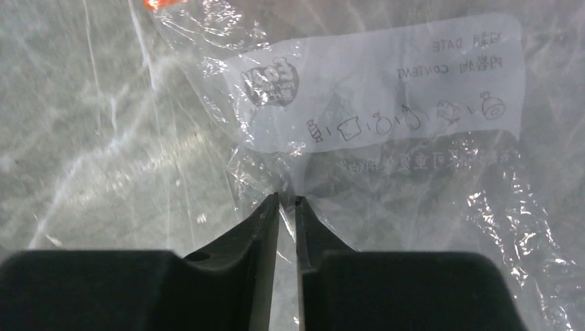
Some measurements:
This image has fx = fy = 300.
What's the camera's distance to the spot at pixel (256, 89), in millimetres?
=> 138 mm
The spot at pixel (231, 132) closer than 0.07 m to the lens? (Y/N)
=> N
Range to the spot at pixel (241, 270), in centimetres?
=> 6.2 cm
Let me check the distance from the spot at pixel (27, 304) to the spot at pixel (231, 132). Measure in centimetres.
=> 11.7 cm
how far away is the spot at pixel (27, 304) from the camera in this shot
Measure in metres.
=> 0.030 m
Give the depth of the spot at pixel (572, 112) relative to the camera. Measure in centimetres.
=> 15.0 cm
